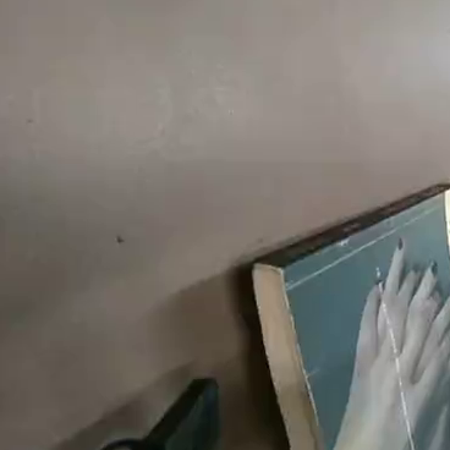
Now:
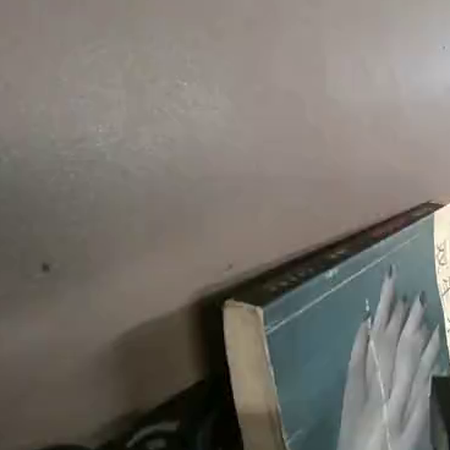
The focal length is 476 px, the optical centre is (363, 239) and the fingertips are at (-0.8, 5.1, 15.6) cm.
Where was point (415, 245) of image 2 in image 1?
[426, 220]
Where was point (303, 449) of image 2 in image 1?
[321, 386]
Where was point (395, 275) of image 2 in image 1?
[405, 247]
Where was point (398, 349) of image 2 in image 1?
[409, 311]
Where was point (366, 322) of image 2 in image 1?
[377, 286]
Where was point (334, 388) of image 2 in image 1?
[347, 340]
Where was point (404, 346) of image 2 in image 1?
[415, 310]
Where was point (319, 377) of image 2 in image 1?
[334, 329]
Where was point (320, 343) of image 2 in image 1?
[335, 300]
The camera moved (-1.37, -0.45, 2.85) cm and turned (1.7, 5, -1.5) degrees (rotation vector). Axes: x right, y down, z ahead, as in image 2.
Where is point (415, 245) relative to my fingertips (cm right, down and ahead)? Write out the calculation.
Same point in image 1: (426, 220)
Lens distortion: small
Without the rotation = (426, 220) rotated by (-1.7, -5, 1.5) degrees = (384, 235)
Shift in x = 384 - 415 = -31 px
Pixels from centre = 384 - 363 = 21 px
Depth = (focal length * move right - pixels from centre * move ahead) / shift = (476 * (-1.37) - 21 * 2.85) / (-31) = (-652.12 - 59.85) / (-31) = -711.97 / (-31) = 23.0 cm
Right of the camera = (x - centre x) * depth / focal length = (415 - 363) * 23.0 / 476 = 2.5 cm
Down from the camera = (y - centre y) * depth / focal length = (245 - 239) * 23.0 / 476 = 0.3 cm
From the fingertips = (right, down, depth) - fingertips = (2.5, 0.3, 23.0) - (-0.8, 5.1, 15.6) = (3.3, -4.8, 7.4) cm
Is that point where the fingertips would close? no
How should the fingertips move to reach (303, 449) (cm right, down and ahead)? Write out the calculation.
Same point in image 1: (321, 386)
Lens distortion: small
Without the rotation = (321, 386) rotated by (-1.7, -5, 1.5) degrees = (274, 402)
Shift in y = 402 - 449 = -47 px
Pixels from centre = 402 - 239 = 163 px
Depth = (focal length * move down - pixels from centre * move ahead) / shift = (476 * (-0.45) - 163 * 2.85) / (-47) = (-214.2 - 464.55) / (-47) = -678.75 / (-47) = 14.4 cm
Right of the camera = (x - centre x) * depth / focal length = (303 - 363) * 14.4 / 476 = -1.8 cm
Down from the camera = (y - centre y) * depth / focal length = (449 - 239) * 14.4 / 476 = 6.4 cm
From the fingertips = (right, down, depth) - fingertips = (-1.8, 6.4, 14.4) - (-0.8, 5.1, 15.6) = (-1.0, 1.3, -1.2) cm
Is that point where the fingertips would close? maybe
